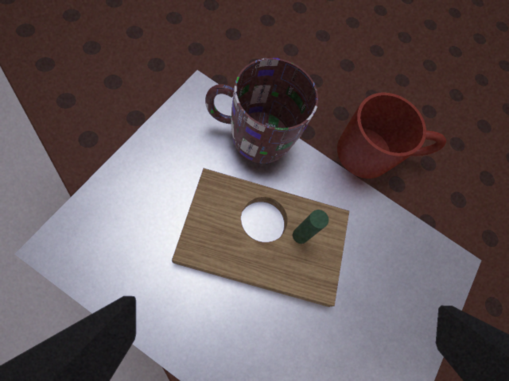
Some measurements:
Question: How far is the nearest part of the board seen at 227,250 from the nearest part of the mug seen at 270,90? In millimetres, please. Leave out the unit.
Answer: 29

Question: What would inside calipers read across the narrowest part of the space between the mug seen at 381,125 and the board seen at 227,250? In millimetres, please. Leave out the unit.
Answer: 54

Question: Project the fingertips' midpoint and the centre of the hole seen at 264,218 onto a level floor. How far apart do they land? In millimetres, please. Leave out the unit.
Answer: 115

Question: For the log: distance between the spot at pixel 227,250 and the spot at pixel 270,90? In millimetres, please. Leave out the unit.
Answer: 190

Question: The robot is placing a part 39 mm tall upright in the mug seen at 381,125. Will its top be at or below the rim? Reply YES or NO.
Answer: YES

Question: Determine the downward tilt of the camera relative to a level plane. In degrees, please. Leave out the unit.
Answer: 67

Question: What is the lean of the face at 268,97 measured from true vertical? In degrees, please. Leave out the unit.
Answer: 6

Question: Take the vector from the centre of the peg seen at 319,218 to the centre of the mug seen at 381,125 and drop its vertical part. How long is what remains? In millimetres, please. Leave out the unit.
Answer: 148

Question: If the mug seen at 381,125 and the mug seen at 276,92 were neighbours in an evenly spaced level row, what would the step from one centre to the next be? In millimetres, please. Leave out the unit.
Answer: 132

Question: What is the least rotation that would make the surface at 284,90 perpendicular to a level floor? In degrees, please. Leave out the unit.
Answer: 3

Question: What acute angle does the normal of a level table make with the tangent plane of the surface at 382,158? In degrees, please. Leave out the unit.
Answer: 2

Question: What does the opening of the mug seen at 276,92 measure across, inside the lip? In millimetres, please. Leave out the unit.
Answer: 81

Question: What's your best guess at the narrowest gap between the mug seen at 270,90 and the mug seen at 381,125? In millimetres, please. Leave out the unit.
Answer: 50

